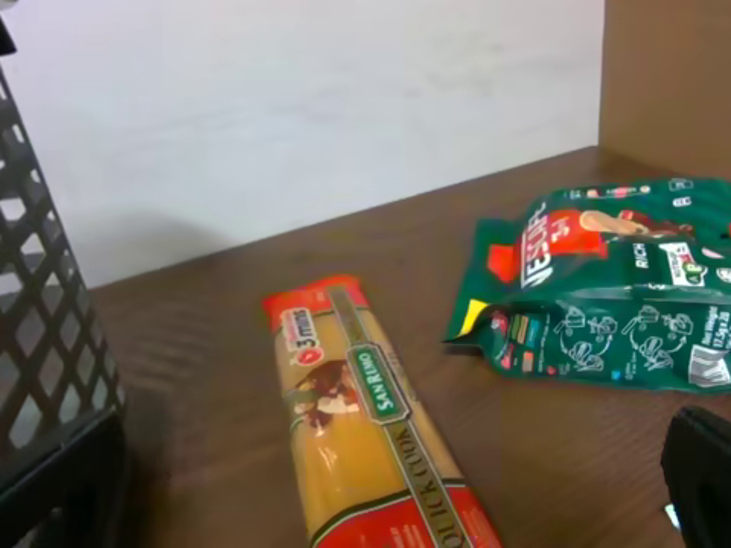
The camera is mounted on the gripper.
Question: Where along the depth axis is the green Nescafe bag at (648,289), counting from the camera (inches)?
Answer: 11.1 in

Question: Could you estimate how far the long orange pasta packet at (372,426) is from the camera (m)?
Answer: 0.289 m

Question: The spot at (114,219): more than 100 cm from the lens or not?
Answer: no

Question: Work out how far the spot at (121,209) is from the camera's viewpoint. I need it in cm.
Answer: 57.1 cm

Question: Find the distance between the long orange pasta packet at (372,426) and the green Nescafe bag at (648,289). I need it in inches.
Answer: 7.2 in

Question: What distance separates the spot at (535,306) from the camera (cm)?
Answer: 30.8 cm

